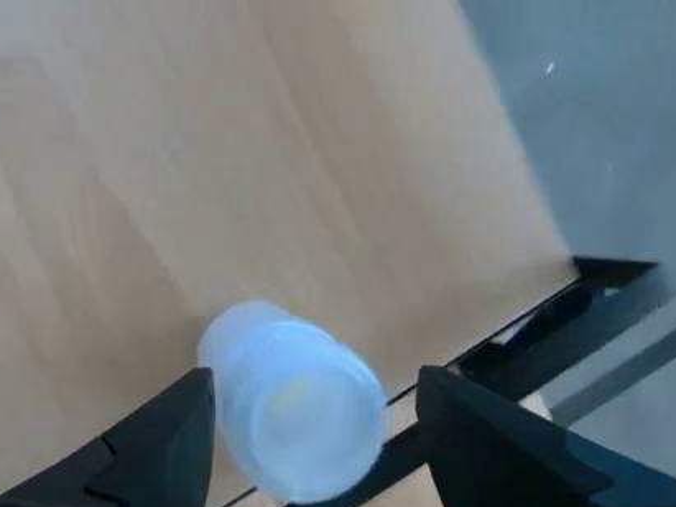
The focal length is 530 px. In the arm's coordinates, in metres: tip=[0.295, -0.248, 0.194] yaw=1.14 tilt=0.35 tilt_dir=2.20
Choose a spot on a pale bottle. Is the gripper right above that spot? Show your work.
Pale bottle: pixel (291, 400)
Where the gripper would land: (325, 387)
Gap right in the image: about -0.009 m
Gap up in the image: about -0.001 m
Image right, in the arm's axes = (cos(yaw), sin(yaw)) = (cos(1.14), sin(1.14)) = (0.418, 0.909)
Image up, in the arm's axes = (-sin(yaw), cos(yaw)) = (-0.909, 0.418)
Move = gap right * image right + gap up * image up = -0.009 * (0.418, 0.909) + (-0.001) * (-0.909, 0.418) = (-0.003, -0.009) m
New position = tip + move = (0.295, -0.248) + (-0.003, -0.009) = (0.292, -0.257) m
Length of the move = sqrt((-0.003)^2 + (-0.009)^2) = 0.009 m
Lined up (within 0.02 m)? 0.009 < 0.02, so yes
